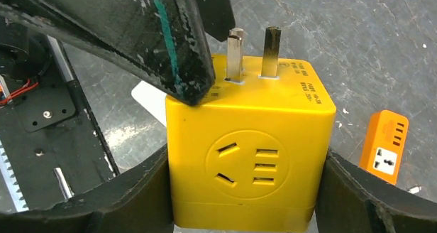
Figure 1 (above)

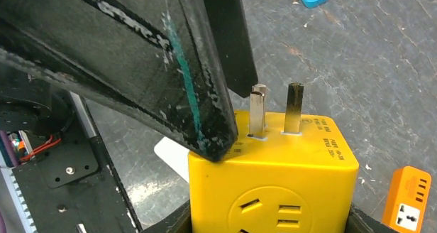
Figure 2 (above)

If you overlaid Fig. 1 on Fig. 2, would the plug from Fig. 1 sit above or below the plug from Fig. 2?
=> above
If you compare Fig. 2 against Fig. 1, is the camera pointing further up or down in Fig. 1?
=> down
